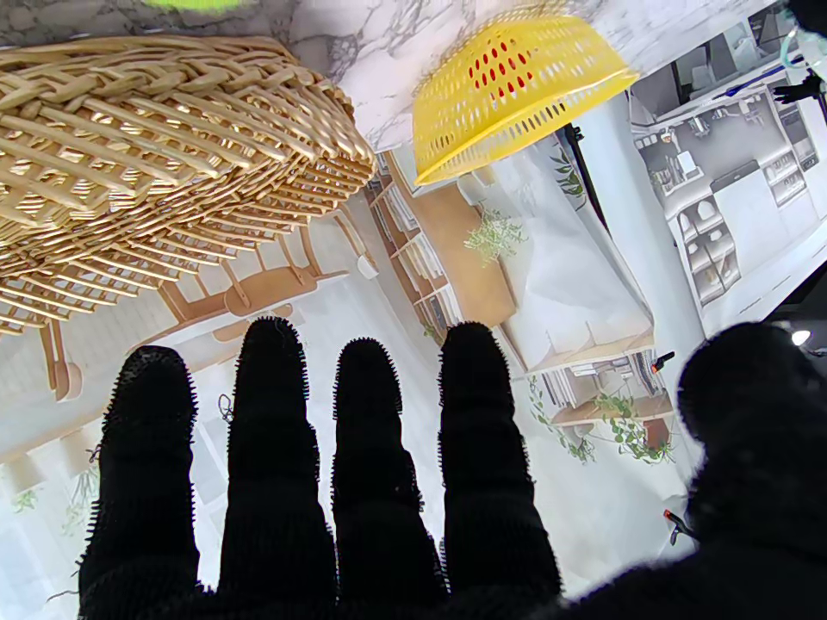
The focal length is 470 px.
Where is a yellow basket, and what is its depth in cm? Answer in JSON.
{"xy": [538, 67], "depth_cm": 31.4}
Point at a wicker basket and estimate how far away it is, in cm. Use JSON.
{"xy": [75, 169], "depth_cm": 15.0}
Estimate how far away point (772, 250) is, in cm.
257.6
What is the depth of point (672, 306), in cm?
204.1
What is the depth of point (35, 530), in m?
0.526
